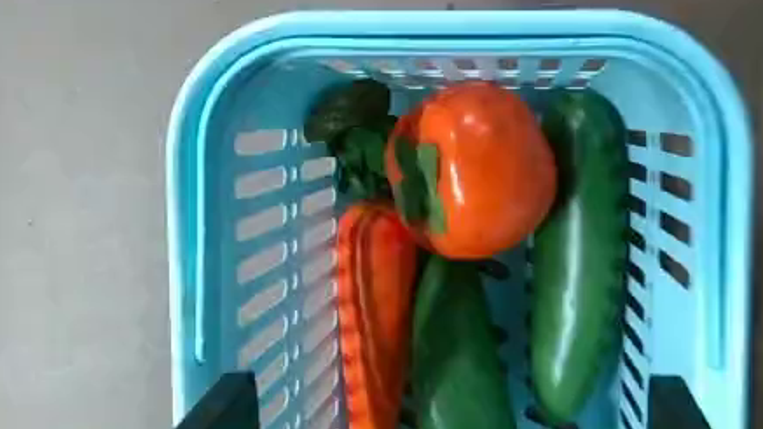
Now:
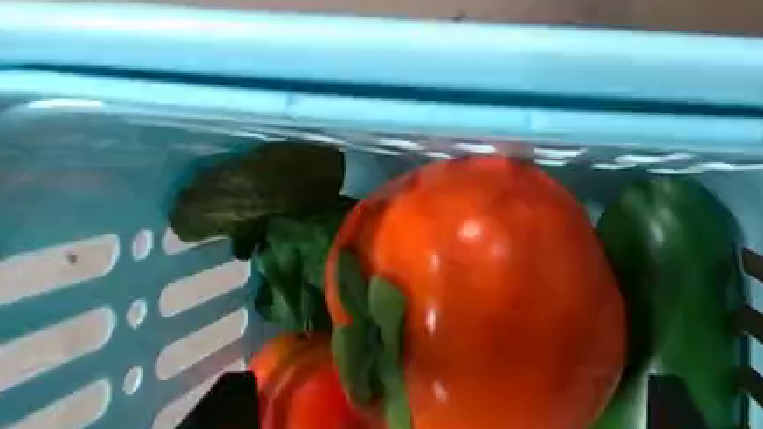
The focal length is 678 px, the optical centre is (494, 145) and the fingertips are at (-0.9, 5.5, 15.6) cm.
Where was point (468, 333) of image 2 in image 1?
[471, 170]
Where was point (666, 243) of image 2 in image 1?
[579, 128]
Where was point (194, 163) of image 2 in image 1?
[321, 90]
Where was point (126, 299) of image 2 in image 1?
[289, 164]
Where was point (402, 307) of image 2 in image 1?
[437, 159]
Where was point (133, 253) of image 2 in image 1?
[291, 141]
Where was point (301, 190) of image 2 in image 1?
[368, 112]
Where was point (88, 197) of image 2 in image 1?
[280, 105]
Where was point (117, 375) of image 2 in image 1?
[287, 205]
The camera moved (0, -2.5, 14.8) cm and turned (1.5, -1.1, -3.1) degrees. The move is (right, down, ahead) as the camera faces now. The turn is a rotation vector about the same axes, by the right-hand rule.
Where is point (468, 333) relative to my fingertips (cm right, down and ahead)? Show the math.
Same point in image 1: (471, 170)
Lens distortion: small
Corrected for the turn = (471, 170) rotated by (-1.5, 1.1, 3.1) degrees = (482, 187)
Disparity in y = 187 - 333 = -146 px
Pixels from centre = 187 - 145 = 42 px
Depth = (focal length * move down - pixels from centre * move ahead) / disparity = (678 * (-2.5) - 42 * 14.8) / (-146) = (-1695 - 621.6) / (-146) = -2316.6 / (-146) = 15.9 cm
Right of the camera = (x - centre x) * depth / focal length = (468 - 494) * 15.9 / 678 = -0.6 cm
Down from the camera = (y - centre y) * depth / focal length = (333 - 145) * 15.9 / 678 = 4.4 cm
From the fingertips = (right, down, depth) - fingertips = (-0.6, 4.4, 15.9) - (-0.9, 5.5, 15.6) = (0.3, -1.1, 0.3) cm
Between the fingers? yes
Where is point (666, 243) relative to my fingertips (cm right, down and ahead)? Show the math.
Same point in image 1: (579, 128)
Lens distortion: small
Corrected for the turn = (579, 128) rotated by (-1.5, 1.1, 3.1) degrees = (593, 151)
Disparity in y = 151 - 243 = -92 px
Pixels from centre = 151 - 145 = 6 px
Depth = (focal length * move down - pixels from centre * move ahead) / disparity = (678 * (-2.5) - 6 * 14.8) / (-92) = (-1695 - 88.8) / (-92) = -1783.8 / (-92) = 19.4 cm
Right of the camera = (x - centre x) * depth / focal length = (666 - 494) * 19.4 / 678 = 4.9 cm
Down from the camera = (y - centre y) * depth / focal length = (243 - 145) * 19.4 / 678 = 2.8 cm
From the fingertips = (right, down, depth) - fingertips = (4.9, 2.8, 19.4) - (-0.9, 5.5, 15.6) = (5.8, -2.7, 3.8) cm
Between the fingers? no
